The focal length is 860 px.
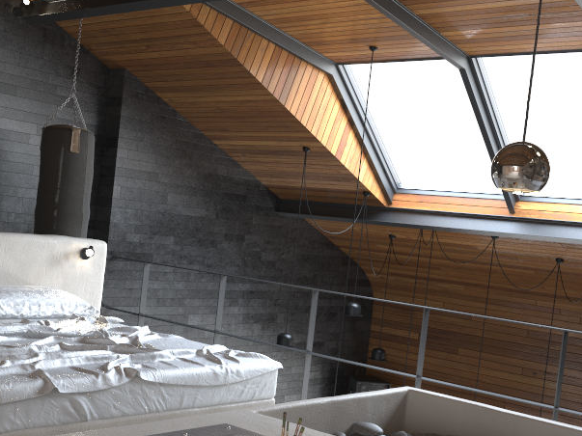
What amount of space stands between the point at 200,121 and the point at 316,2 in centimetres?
224

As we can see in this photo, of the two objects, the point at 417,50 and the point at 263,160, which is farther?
the point at 263,160

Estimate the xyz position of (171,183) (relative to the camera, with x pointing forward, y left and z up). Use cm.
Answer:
(833, 117, 34)

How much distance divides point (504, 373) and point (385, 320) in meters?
1.71

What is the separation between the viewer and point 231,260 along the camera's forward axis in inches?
359

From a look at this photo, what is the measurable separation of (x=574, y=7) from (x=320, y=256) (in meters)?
5.14

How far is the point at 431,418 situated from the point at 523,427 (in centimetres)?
48

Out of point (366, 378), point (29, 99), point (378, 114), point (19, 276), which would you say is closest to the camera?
point (19, 276)

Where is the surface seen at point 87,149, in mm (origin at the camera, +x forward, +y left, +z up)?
(6667, 1603, 545)

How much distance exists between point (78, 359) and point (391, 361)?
25.9 feet

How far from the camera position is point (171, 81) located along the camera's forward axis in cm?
771

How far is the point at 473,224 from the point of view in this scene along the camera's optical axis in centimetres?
826

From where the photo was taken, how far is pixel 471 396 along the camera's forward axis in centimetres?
1047

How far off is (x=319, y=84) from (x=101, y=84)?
78.5 inches

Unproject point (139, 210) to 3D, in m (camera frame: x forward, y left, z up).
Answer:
(8.02, 1.43, 0.07)

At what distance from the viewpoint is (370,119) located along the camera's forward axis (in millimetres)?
8366

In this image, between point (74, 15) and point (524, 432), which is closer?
point (524, 432)

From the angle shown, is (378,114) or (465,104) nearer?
(465,104)

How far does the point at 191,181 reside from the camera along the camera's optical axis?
8.54 m

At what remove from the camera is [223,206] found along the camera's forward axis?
8.95 meters

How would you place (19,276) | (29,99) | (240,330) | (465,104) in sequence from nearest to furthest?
1. (19,276)
2. (29,99)
3. (465,104)
4. (240,330)

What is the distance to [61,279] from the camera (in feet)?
18.8

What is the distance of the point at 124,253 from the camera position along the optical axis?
7.90 metres
